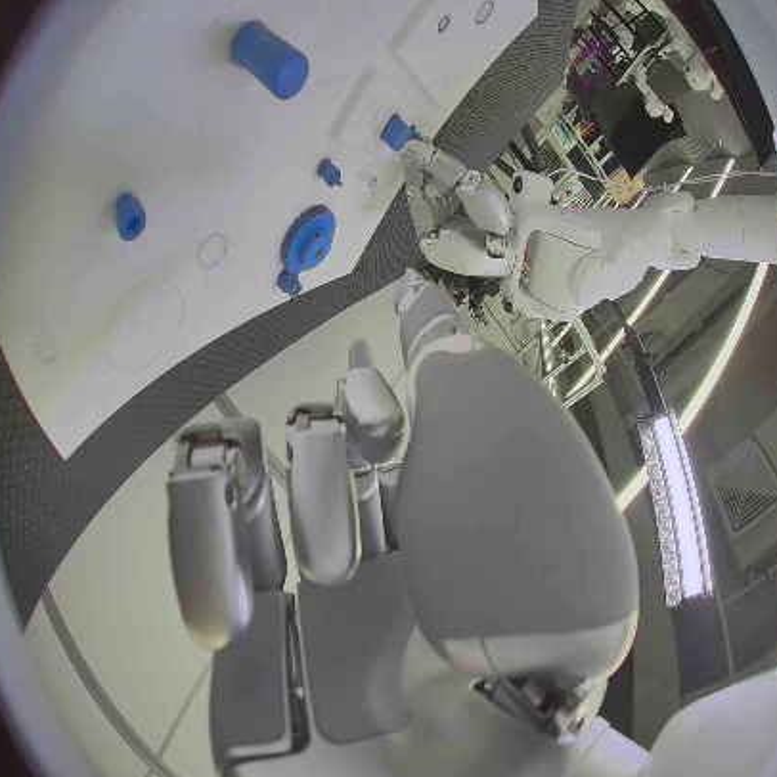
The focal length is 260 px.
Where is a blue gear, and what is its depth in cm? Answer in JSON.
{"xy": [307, 242], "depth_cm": 21.0}
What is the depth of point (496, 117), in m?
0.35
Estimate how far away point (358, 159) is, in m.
0.20
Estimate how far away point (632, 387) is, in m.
2.42
